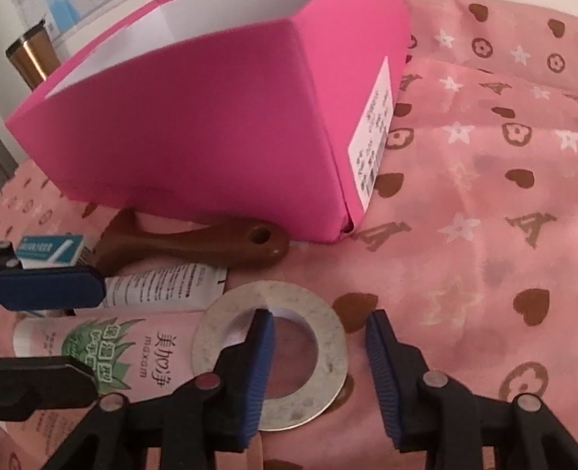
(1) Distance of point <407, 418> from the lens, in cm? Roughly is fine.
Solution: roughly 7 cm
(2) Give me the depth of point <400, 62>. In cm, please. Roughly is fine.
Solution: roughly 20 cm
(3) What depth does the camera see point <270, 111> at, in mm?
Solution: roughly 97 mm
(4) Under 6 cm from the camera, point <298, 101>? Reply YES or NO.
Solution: NO
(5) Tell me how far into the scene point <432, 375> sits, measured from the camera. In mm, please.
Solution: roughly 75 mm
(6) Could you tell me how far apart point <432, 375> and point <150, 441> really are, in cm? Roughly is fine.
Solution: roughly 8 cm
